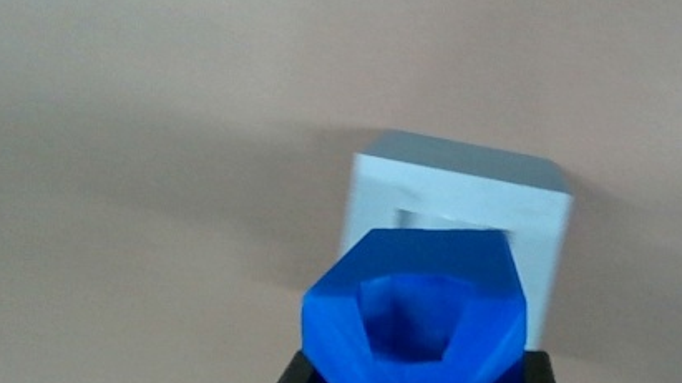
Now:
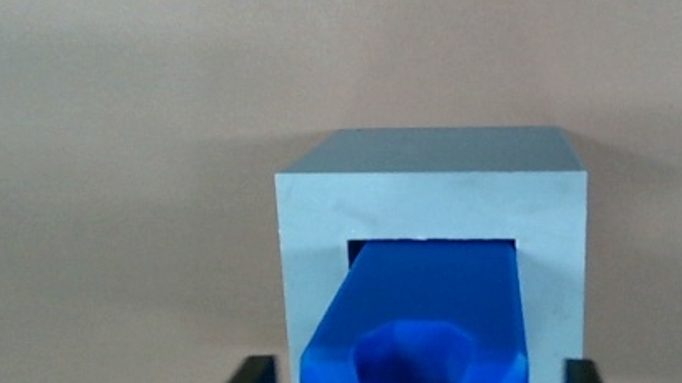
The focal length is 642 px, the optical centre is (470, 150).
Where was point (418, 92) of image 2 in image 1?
[450, 112]
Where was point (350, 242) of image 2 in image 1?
[399, 211]
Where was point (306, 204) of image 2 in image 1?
[373, 179]
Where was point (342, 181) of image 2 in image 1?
[400, 169]
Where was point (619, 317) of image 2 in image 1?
[574, 310]
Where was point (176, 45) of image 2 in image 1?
[270, 47]
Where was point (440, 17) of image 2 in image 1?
[476, 59]
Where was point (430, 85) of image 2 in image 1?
[459, 109]
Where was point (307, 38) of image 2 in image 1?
[372, 58]
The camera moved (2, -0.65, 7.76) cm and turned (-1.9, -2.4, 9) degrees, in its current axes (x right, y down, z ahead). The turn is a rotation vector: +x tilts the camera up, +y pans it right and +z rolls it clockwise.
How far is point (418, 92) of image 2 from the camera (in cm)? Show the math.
In image 1: (450, 112)
Lens distortion: small
Corrected for the turn = (450, 112) rotated by (1.9, 2.4, -9) degrees = (469, 92)
Disparity in x = 469 − 418 = 51 px
Pixels from centre = 469 − 470 = -1 px
Depth = (focal length × move right − pixels from centre × move ahead) / disparity = (642 × 2 − (-1) × 7.76) / 51 = (1284 − (-7.76)) / 51 = 1291.76 / 51 = 25.3 cm
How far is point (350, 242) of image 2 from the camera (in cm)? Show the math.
In image 1: (399, 211)
Lens distortion: small
Corrected for the turn = (399, 211) rotated by (1.9, 2.4, -9) degrees = (435, 198)
Disparity in x = 435 − 350 = 85 px
Pixels from centre = 435 − 470 = -35 px
Depth = (focal length × move right − pixels from centre × move ahead) / disparity = (642 × 2 − (-35) × 7.76) / 85 = (1284 − (-271.6)) / 85 = 1555.6 / 85 = 18.3 cm
